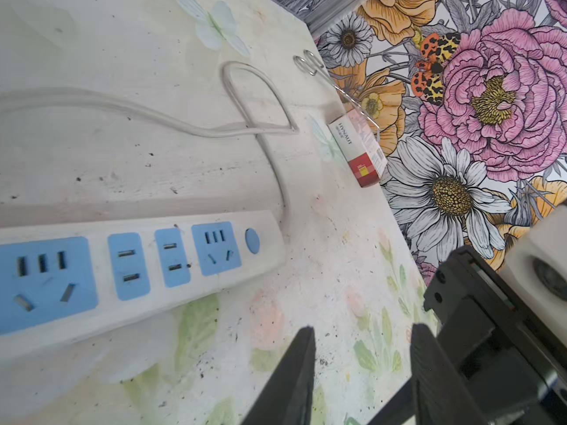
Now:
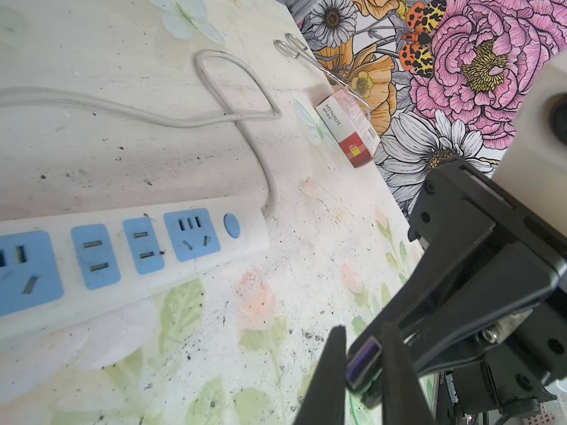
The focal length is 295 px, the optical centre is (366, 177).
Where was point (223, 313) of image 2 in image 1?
[235, 330]
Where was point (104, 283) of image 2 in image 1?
[134, 294]
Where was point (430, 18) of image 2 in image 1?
[443, 49]
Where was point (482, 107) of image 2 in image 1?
[488, 139]
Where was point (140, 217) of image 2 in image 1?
[170, 228]
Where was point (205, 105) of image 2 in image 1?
[229, 116]
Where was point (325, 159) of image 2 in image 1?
[335, 178]
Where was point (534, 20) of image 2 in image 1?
[543, 62]
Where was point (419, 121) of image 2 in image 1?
[425, 146]
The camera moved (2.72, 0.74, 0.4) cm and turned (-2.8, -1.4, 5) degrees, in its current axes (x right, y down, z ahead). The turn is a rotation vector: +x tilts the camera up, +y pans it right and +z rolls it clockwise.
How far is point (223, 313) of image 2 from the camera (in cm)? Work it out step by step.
Same point in image 1: (235, 330)
Lens distortion: small, but non-square pixels can throw off triangulation
Estimated depth: about 23.4 cm
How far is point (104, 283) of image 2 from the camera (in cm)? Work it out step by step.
Same point in image 1: (134, 294)
Lens distortion: small, but non-square pixels can throw off triangulation
Estimated depth: about 16.0 cm
